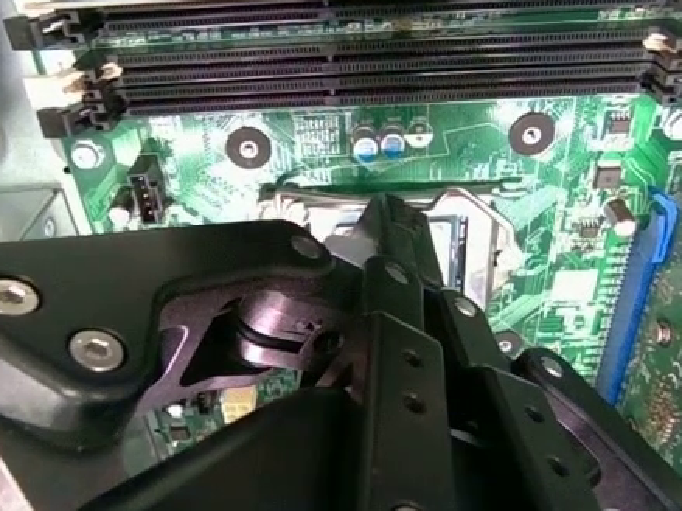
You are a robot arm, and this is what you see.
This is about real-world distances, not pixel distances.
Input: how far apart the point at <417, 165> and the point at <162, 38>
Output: about 2.9 inches
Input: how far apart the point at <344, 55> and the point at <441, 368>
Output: about 3.4 inches
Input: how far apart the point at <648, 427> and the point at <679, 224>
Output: about 2.5 inches
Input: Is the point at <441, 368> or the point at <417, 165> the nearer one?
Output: the point at <441, 368>
